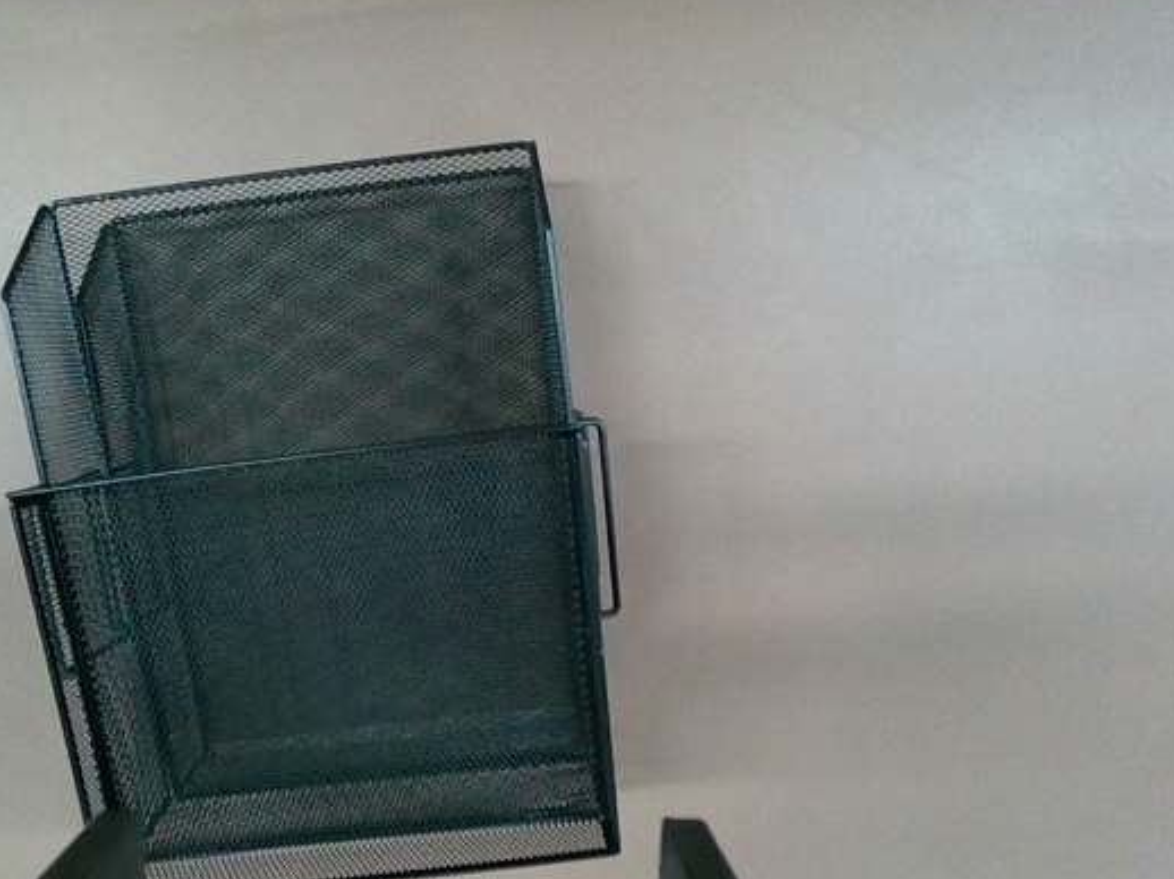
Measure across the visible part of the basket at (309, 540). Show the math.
Real span ~ 37.2 cm
Opposite edges: (272, 175), (357, 876)
Apparent span = sqrt((357 - 272)**2 + (876 - 175)**2) = 706 px
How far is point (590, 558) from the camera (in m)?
0.392
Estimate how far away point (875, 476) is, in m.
0.514
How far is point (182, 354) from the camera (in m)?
0.508
